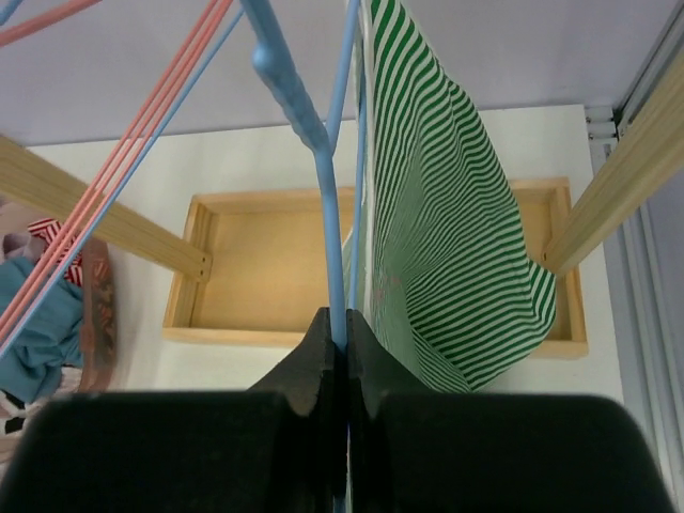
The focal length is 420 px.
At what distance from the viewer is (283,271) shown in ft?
2.152

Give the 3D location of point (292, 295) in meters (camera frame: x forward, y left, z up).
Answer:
(0.639, 0.082, -0.052)

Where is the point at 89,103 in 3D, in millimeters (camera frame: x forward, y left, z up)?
(750, 466, 286)

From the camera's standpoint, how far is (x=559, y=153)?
0.631m

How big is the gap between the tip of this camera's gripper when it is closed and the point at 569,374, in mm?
487

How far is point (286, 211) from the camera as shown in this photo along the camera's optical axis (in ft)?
2.257

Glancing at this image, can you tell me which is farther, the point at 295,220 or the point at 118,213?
the point at 295,220

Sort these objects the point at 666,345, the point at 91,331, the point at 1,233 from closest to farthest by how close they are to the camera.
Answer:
the point at 666,345, the point at 91,331, the point at 1,233

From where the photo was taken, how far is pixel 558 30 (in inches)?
21.26

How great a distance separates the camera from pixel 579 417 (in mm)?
32

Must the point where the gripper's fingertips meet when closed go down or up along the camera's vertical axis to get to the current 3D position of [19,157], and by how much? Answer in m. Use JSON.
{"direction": "up", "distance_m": 0.112}

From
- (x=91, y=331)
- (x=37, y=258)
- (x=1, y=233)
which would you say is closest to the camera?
(x=91, y=331)

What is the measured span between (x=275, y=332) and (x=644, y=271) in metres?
0.516

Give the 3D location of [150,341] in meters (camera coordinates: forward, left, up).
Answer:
(0.669, 0.315, -0.129)

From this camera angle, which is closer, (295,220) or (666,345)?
(666,345)

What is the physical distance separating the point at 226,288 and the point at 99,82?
40.9 cm

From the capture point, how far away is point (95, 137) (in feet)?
2.784

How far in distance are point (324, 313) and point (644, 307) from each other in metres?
0.585

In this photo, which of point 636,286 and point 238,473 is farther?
point 636,286

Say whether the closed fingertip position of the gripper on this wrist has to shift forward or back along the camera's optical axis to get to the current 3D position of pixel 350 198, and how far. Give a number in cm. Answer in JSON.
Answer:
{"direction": "forward", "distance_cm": 48.3}

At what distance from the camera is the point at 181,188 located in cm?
76.7

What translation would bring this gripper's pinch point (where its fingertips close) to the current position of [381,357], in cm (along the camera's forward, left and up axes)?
(-5.3, -1.0, -0.3)

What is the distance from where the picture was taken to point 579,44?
0.557m

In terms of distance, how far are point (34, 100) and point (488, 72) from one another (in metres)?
0.792

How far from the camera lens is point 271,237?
0.682 metres

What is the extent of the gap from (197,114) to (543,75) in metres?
0.582
